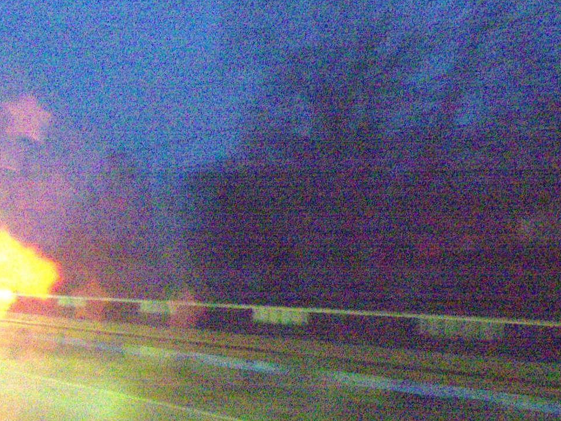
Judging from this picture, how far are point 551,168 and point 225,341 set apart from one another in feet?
64.4

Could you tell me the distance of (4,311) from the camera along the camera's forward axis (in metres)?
5.85

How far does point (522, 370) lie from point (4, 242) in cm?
1999

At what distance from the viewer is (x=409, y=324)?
2792 cm

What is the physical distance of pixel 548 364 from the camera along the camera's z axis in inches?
869

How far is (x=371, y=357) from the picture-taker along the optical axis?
80.4 ft

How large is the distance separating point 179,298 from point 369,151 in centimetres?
2672

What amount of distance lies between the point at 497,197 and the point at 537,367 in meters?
8.22

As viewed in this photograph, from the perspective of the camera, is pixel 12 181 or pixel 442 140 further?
pixel 442 140

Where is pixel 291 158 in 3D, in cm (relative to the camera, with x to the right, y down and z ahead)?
(55, -292, 3507)

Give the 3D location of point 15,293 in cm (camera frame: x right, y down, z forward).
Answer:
(-285, 86, 595)

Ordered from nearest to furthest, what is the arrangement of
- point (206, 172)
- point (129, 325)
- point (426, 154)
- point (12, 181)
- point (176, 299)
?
point (12, 181) < point (129, 325) < point (176, 299) < point (426, 154) < point (206, 172)

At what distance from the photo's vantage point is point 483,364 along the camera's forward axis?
2250cm

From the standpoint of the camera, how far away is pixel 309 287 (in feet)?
132

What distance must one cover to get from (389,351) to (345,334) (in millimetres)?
2304

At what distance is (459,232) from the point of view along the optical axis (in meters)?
28.3

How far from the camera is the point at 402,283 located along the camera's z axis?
95.2 feet

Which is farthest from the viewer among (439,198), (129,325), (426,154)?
(426,154)

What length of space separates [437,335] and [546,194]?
394 inches

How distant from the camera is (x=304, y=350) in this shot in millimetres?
26659

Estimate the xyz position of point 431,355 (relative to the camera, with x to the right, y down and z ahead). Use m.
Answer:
(6.05, 5.75, 24.41)

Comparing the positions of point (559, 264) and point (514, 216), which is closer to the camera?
point (559, 264)

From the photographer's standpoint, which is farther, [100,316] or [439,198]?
[439,198]
